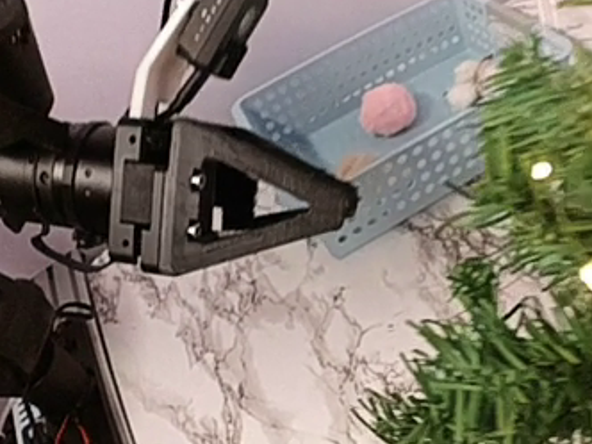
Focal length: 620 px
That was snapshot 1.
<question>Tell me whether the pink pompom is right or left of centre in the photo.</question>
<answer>right</answer>
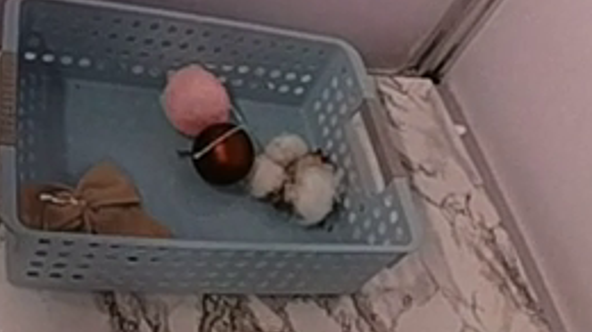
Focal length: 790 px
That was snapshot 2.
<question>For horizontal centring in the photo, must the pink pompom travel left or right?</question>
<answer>right</answer>
